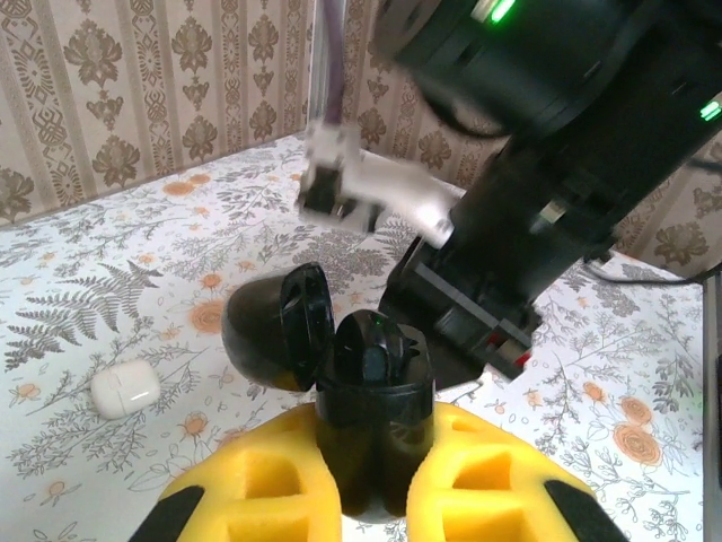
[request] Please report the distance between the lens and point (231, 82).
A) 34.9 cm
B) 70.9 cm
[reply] B
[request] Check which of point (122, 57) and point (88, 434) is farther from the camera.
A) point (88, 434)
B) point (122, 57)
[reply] B
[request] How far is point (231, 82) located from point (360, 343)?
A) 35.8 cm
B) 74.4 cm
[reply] B
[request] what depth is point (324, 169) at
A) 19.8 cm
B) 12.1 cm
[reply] A
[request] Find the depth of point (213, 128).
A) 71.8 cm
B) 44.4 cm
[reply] A
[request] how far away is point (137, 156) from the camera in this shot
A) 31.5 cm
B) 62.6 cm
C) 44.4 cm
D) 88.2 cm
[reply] B
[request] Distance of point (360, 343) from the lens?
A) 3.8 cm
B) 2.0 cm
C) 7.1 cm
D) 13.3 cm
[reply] C
